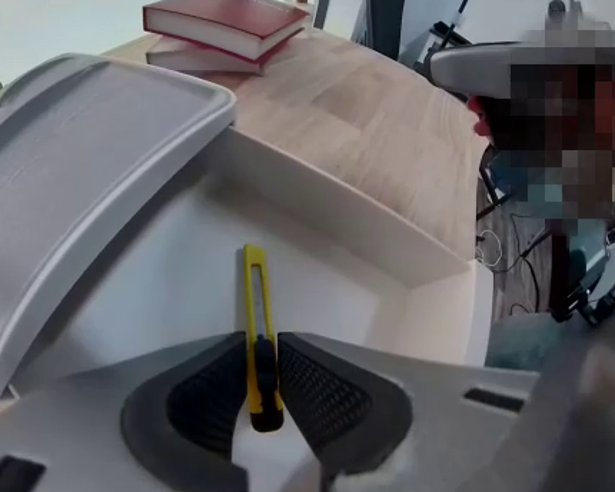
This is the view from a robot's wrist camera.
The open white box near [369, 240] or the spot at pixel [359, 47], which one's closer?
The open white box near [369, 240]

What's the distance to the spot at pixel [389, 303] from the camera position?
5.8 inches

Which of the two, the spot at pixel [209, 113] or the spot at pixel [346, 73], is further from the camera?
The spot at pixel [346, 73]

